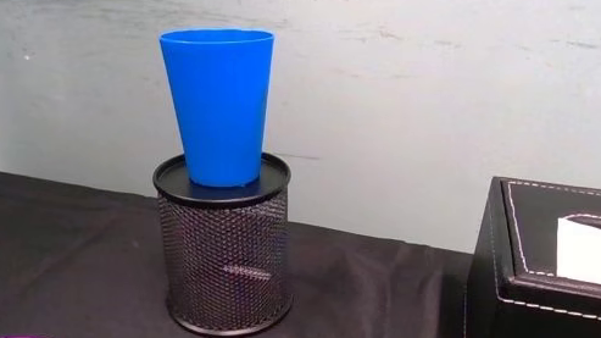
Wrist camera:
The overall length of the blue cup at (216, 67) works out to 95 mm.
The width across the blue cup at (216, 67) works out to 50 mm.
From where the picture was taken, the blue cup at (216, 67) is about 242 mm away.
